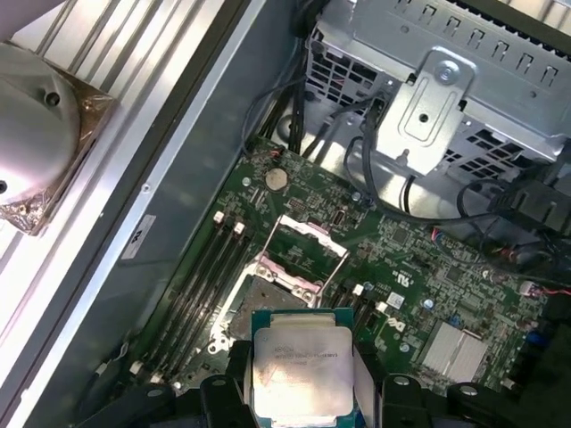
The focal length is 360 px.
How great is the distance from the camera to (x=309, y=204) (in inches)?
12.70

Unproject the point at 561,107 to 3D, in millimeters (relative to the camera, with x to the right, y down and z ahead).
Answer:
(192, -76, 242)

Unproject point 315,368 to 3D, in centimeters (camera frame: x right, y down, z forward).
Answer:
(1.4, 6.4, 15.1)

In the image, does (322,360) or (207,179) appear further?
(207,179)

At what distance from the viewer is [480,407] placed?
0.098 metres

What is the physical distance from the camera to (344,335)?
0.151 meters

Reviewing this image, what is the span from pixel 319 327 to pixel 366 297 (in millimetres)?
156

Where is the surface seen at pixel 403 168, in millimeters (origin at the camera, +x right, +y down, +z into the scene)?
(85, -35, 249)

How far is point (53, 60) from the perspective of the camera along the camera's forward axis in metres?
0.363

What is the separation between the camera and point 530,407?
273 mm

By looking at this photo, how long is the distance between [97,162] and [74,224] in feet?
0.214

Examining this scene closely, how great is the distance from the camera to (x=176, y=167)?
18.9 centimetres

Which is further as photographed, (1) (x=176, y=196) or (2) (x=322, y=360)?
(1) (x=176, y=196)

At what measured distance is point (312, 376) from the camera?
151mm

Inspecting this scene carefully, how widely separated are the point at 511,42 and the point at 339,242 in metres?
0.197

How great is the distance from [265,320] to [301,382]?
0.030 meters

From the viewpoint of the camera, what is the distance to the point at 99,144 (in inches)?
13.92

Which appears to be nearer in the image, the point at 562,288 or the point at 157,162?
the point at 157,162

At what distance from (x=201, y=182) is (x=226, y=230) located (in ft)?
0.208

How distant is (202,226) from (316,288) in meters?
0.116

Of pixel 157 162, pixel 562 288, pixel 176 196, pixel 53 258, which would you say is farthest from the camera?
pixel 53 258

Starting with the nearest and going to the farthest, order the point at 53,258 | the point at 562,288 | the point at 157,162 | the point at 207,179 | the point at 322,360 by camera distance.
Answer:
the point at 322,360, the point at 157,162, the point at 207,179, the point at 562,288, the point at 53,258

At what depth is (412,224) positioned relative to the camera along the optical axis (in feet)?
1.049
